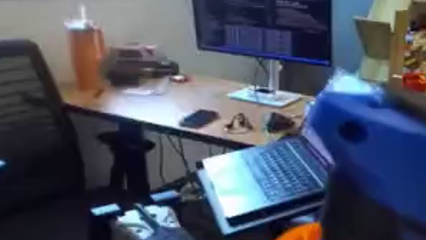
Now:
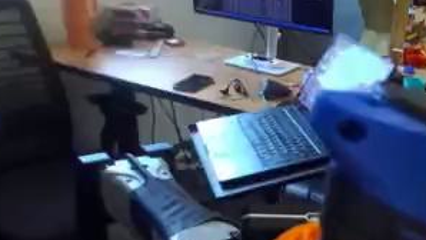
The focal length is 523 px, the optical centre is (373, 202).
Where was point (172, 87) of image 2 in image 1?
[178, 124]
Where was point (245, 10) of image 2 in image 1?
[246, 45]
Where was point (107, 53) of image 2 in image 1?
[115, 92]
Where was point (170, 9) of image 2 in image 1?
[175, 47]
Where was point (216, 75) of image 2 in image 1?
[221, 109]
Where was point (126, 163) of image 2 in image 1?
[136, 213]
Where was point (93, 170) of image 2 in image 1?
[105, 221]
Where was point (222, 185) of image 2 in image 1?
[229, 221]
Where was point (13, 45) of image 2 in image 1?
[24, 89]
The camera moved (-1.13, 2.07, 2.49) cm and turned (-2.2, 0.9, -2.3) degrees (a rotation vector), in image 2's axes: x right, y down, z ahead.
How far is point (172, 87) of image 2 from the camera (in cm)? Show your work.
In image 1: (178, 124)
Lens distortion: small
With the camera's turn undone = (178, 124) rotated by (2.2, -0.9, 2.3) degrees = (171, 95)
Disparity in y = 95 - 87 = 8 px, too small to triangulate
Estimated depth ~ 166.5 cm
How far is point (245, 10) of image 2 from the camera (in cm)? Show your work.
In image 1: (246, 45)
Lens distortion: small
With the camera's turn undone = (246, 45) rotated by (2.2, -0.9, 2.3) degrees = (243, 17)
Disparity in y = 17 - 10 = 7 px, too small to triangulate
Estimated depth ~ 190.5 cm
